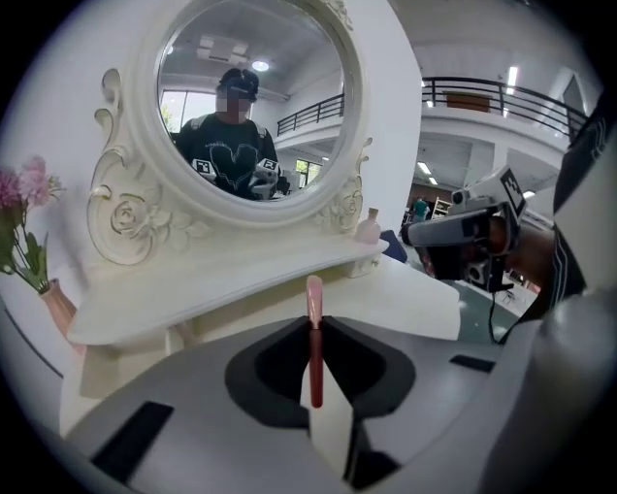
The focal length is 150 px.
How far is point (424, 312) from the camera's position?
11.53 inches

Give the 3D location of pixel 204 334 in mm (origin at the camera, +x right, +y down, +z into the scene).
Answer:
(-177, 148, 196)

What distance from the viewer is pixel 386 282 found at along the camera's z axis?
403mm

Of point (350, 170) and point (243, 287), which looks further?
point (350, 170)

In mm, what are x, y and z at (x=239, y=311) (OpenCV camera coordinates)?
(-136, 126, 259)

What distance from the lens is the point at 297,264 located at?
274 mm

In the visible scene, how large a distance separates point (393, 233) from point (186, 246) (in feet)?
3.29

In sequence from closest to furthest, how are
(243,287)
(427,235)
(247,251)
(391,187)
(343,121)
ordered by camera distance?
(427,235) < (243,287) < (247,251) < (343,121) < (391,187)

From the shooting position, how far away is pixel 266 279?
0.22 metres

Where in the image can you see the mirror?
(251, 107)

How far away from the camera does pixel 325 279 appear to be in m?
0.39

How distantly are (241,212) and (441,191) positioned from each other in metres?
6.37

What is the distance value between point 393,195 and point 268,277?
0.79 meters

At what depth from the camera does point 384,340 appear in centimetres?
6.5

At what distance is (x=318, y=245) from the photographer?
38.1cm

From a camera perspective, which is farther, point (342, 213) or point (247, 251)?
point (342, 213)

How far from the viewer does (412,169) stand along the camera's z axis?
0.81 meters

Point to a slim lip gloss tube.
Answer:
(313, 353)

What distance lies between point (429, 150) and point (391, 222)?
4.49 meters
